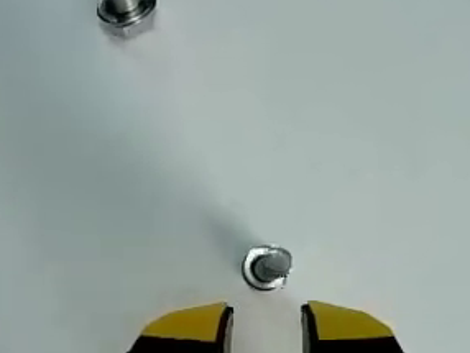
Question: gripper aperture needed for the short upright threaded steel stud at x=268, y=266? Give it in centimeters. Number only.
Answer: 2.3

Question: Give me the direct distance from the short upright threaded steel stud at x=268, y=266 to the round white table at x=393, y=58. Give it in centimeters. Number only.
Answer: 15.0

